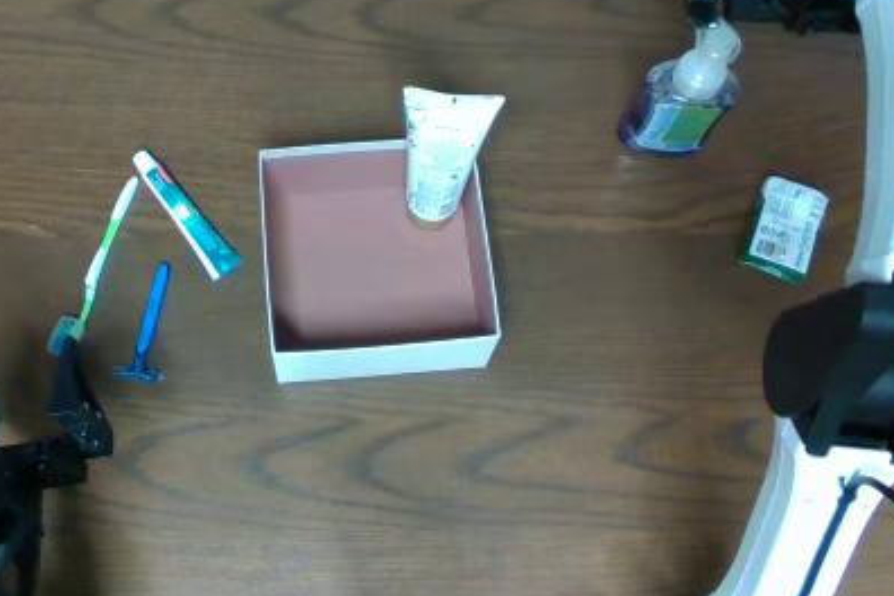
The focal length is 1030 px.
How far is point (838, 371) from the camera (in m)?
0.525
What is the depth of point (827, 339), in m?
0.530
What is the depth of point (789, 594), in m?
0.634
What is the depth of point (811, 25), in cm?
71.5
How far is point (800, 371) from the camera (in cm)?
56.0
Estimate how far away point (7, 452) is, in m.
0.691
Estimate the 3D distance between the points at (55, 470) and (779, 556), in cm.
47.1
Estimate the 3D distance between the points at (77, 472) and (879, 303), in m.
0.508
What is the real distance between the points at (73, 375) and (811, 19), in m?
0.567
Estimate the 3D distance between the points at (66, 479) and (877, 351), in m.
0.516
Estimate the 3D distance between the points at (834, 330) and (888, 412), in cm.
7.2
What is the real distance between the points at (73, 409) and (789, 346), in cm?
44.6
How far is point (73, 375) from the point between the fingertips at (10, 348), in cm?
7.2
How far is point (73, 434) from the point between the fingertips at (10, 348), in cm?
9.8
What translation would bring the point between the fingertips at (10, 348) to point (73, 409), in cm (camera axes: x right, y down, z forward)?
6.3, 3.8, -7.0
